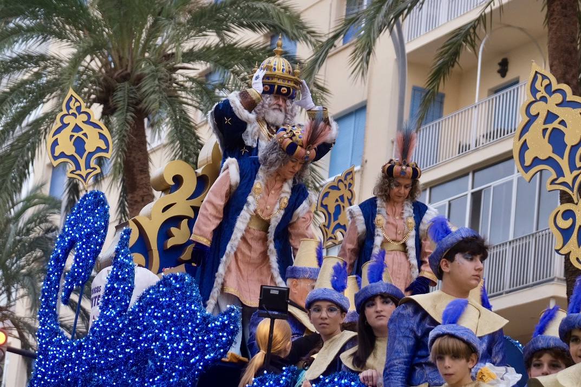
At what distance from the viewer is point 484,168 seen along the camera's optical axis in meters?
30.0

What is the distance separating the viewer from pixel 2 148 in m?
23.8

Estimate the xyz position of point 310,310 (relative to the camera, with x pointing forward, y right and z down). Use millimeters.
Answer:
(11498, 127, 742)

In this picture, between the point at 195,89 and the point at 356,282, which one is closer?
the point at 356,282

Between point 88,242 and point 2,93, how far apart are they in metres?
10.0

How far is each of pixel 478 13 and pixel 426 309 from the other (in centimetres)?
1317

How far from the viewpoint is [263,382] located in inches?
410

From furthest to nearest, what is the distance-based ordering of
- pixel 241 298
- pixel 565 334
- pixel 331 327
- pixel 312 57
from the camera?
pixel 312 57, pixel 241 298, pixel 331 327, pixel 565 334

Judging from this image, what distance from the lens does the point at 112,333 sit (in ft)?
39.9

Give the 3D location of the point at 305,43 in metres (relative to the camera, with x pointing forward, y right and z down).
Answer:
(23.32, 0.19, -1.93)

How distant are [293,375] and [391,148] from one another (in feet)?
72.5

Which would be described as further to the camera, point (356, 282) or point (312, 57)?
point (312, 57)

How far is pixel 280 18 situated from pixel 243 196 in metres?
9.51

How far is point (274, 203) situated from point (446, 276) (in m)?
4.34

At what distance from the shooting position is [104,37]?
23.1m

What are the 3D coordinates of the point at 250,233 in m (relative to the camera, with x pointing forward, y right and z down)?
(14.00, -0.30, 0.30)

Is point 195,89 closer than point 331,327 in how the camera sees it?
No

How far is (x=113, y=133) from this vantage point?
22.6 meters

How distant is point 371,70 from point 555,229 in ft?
76.4

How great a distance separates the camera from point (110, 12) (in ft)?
73.0

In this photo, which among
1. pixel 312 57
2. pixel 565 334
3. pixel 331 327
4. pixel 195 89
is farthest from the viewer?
pixel 195 89

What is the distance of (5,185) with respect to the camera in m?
23.0

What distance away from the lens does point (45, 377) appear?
1309 cm
